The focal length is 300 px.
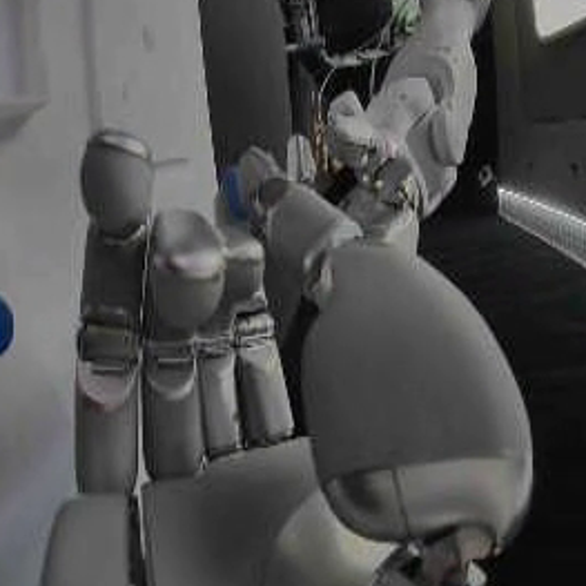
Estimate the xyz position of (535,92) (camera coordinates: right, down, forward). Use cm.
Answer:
(187.2, -119.8, 165.4)

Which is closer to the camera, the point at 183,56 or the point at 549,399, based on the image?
the point at 183,56

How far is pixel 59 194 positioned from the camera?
0.452ft

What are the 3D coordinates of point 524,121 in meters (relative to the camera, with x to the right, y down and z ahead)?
(1.988, -1.141, 1.954)

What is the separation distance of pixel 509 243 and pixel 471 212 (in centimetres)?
92.1

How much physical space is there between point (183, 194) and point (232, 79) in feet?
0.64

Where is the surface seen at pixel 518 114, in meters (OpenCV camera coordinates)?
(1.987, -1.223, 2.024)

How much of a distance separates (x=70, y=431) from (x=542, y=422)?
3.860 feet

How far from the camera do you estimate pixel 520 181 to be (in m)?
2.32

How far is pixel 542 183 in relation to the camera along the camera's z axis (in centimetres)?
196.0

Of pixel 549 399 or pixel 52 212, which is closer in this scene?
pixel 52 212

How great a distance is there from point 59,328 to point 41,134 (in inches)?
3.44

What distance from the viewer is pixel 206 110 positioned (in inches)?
11.50

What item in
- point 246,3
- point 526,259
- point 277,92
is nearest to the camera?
point 246,3

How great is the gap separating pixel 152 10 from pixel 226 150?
184 millimetres

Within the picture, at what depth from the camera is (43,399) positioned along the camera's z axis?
0.420ft

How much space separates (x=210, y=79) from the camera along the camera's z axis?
314mm

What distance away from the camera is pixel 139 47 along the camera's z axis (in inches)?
7.07

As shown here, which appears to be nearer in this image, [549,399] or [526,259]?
[549,399]

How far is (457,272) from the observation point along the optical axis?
1.78 m

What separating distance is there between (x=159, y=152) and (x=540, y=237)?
3031mm

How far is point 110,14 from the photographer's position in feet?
0.48

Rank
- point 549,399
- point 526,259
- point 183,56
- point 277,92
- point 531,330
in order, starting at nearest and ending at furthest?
point 183,56 → point 277,92 → point 549,399 → point 531,330 → point 526,259
